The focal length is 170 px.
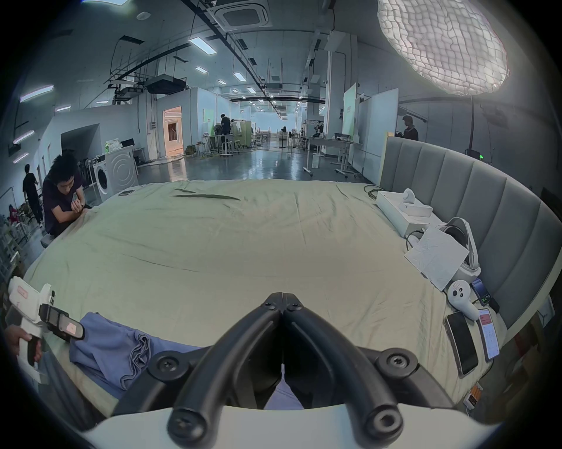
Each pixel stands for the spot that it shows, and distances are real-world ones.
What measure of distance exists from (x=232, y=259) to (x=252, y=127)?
6.658 metres

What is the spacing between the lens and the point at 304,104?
552.3cm

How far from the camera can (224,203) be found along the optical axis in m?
0.666

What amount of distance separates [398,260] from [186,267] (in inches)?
22.29

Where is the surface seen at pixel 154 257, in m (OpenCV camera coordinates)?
(-0.343, 0.089, 0.365)

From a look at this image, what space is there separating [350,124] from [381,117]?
1.127 metres

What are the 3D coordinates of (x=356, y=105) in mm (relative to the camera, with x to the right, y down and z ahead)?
(1715, -2707, 2905)

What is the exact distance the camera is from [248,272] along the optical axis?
0.359 metres

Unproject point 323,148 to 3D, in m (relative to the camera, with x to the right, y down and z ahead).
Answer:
(1.576, -2.780, 5.586)

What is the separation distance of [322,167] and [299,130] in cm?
302.7

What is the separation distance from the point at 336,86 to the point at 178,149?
6.782 meters

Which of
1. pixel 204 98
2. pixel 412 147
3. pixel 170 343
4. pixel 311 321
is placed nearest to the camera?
pixel 311 321

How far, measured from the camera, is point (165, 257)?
1.222 feet

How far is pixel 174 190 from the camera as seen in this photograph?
2.700 ft

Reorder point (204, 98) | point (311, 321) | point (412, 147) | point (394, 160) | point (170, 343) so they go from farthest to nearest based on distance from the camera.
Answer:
point (204, 98) > point (394, 160) > point (412, 147) > point (170, 343) > point (311, 321)

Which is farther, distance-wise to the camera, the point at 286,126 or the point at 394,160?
the point at 286,126

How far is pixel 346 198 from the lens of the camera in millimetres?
771

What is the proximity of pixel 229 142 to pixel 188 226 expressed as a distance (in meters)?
5.835

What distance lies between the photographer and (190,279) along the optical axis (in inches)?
12.77

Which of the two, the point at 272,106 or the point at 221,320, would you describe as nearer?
the point at 221,320

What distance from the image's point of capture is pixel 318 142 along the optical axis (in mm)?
2804

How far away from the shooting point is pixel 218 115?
578.4 cm
